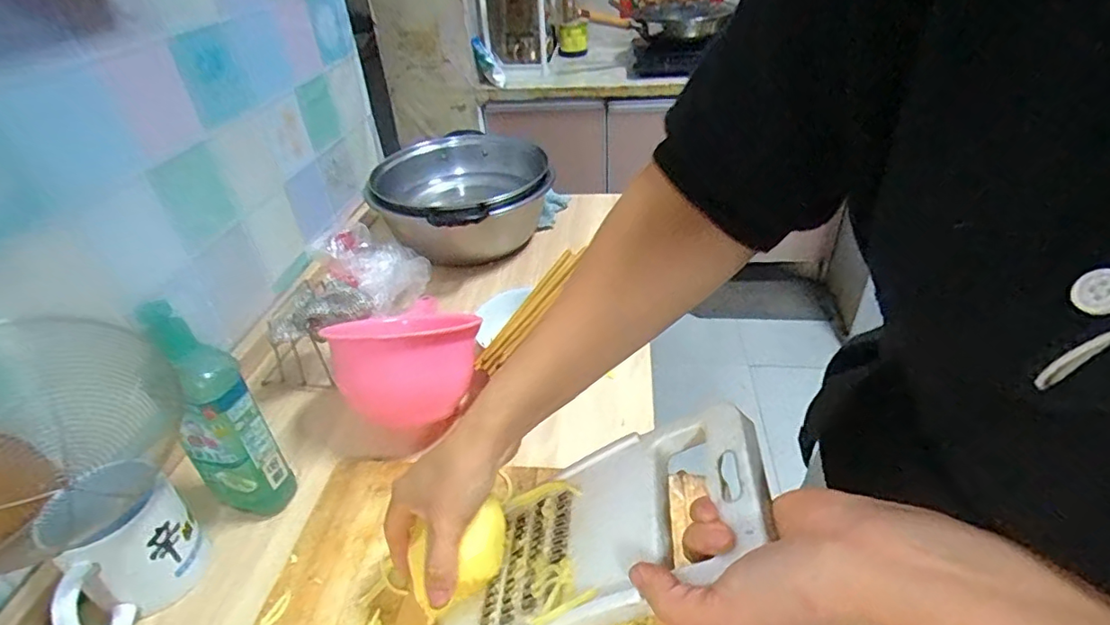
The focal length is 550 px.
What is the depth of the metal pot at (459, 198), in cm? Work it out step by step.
Edge pixels: (364, 188), (551, 188)
Real span ≈ 29.0 cm
Span in pixels = 551 − 364 = 187 px
Distance = focal length × real span / span in pixels = 550 × 29.0 / 187 = 85.3 cm
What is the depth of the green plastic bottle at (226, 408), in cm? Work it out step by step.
Edge pixels: (155, 300), (268, 516)
Real span ≈ 20.2 cm
Span in pixels = √((268 − 155)² + (516 − 300)²) = 244 px
Distance = focal length × real span / span in pixels = 550 × 20.2 / 244 = 45.5 cm
